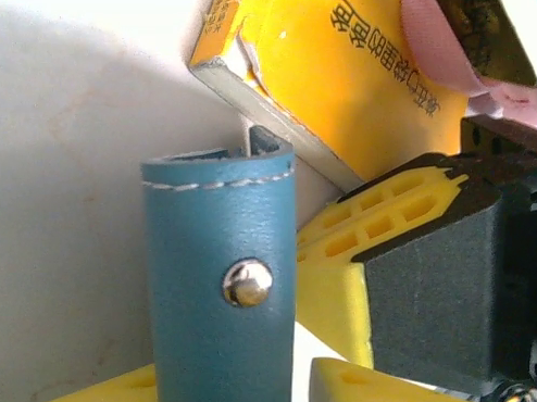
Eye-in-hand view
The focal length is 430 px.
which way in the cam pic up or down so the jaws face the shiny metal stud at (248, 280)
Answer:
Up, in the camera frame.
